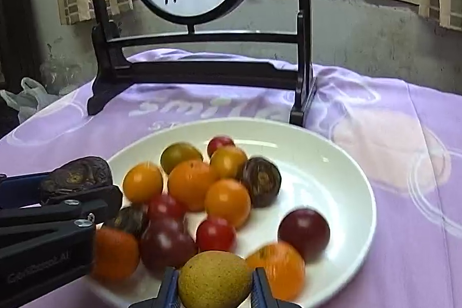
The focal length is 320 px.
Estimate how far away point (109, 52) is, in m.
0.500
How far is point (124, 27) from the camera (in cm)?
113.6
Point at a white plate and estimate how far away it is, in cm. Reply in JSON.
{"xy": [322, 179], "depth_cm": 29.1}
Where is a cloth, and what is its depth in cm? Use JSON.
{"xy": [454, 183], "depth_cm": 26.9}
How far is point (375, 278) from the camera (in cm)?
21.3
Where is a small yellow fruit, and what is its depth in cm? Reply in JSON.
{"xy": [215, 279], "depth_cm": 10.6}
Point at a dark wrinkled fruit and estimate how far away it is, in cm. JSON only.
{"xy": [261, 177], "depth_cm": 26.9}
